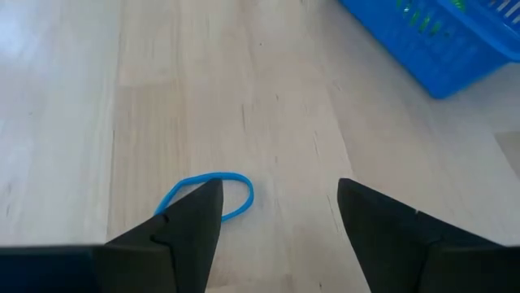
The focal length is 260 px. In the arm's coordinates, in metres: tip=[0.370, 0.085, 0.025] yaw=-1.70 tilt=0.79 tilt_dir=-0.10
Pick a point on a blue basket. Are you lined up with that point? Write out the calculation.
Blue basket: pixel (452, 44)
Going straight down, the gripper lands at: (280, 208)
Error right in the picture ≈ 0.090 m
Error up in the picture ≈ 0.075 m
Picture right, in the arm's axes = (cos(yaw), sin(yaw)) = (cos(-1.70), sin(-1.70)) = (-0.129, -0.992)
Picture up, in the arm's axes = (-sin(yaw), cos(yaw)) = (0.992, -0.129)
Move = error right * picture right + error up * picture up = 0.090 * (-0.129, -0.992) + 0.075 * (0.992, -0.129) = (0.063, -0.099) m
New position = tip + move = (0.370, 0.085) + (0.063, -0.099) = (0.433, -0.014) m
Length of the move = sqrt(0.063^2 + (-0.099)^2) = 0.117 m
Lined up (within 0.02 m)? 0.117 >= 0.02, so no
